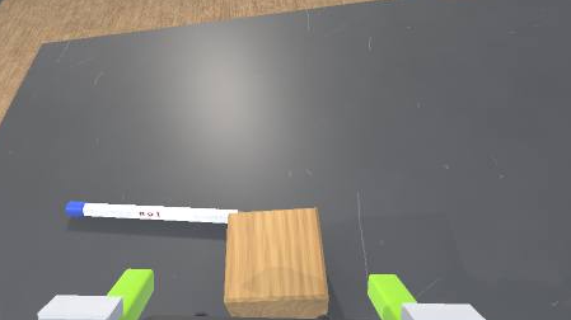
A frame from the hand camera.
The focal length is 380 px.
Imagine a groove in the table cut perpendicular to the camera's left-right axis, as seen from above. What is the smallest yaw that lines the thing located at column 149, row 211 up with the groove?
83°
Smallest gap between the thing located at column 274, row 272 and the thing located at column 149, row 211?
0.7 inches
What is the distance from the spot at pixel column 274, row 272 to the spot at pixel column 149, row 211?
4.5 inches
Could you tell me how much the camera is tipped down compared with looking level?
51°
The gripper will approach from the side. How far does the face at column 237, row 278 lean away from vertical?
90°
